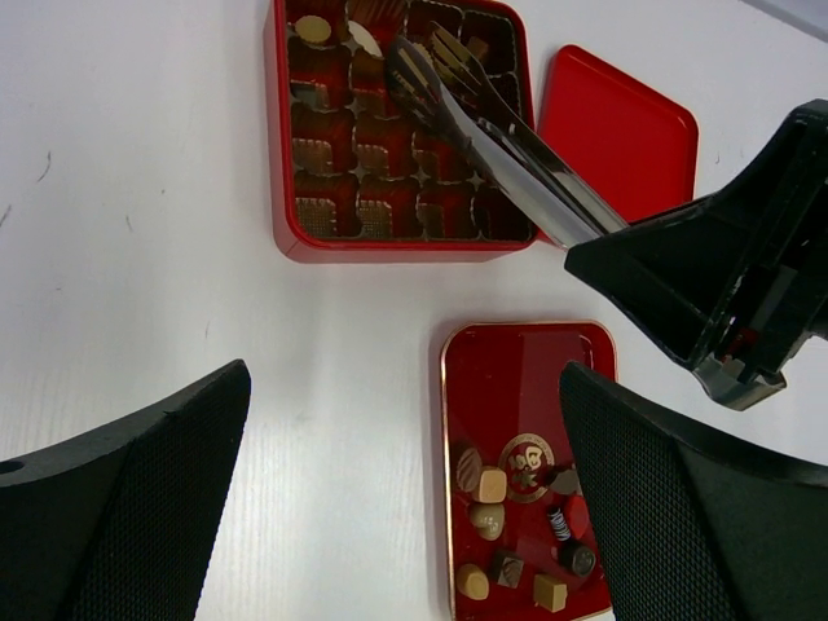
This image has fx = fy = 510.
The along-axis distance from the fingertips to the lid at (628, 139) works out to 0.355 meters.
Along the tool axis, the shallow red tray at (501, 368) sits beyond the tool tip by 0.145 meters.
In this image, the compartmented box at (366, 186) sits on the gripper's left.
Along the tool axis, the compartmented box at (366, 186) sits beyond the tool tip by 0.209 meters.
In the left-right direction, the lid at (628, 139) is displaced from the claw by 0.210 meters to the right.
